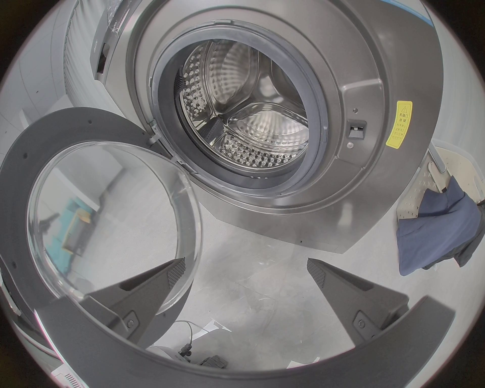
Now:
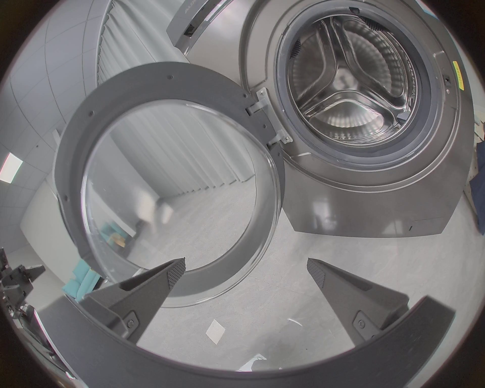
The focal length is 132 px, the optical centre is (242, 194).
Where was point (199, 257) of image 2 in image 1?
[150, 232]
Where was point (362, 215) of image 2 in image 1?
[254, 222]
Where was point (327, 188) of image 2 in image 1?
[220, 199]
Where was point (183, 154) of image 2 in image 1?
hidden
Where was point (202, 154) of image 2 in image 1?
hidden
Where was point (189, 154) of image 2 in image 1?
hidden
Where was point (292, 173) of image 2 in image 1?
[194, 184]
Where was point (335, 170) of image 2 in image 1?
[220, 189]
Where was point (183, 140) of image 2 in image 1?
hidden
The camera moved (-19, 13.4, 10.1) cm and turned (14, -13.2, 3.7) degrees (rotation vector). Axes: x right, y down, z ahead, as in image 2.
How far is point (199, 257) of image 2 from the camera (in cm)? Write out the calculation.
Match in image 1: (150, 232)
Lens distortion: too large to triangulate
Depth ≈ 78.7 cm
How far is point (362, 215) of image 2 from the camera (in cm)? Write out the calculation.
Match in image 1: (254, 222)
Lens distortion: too large to triangulate
Depth ≈ 29.1 cm
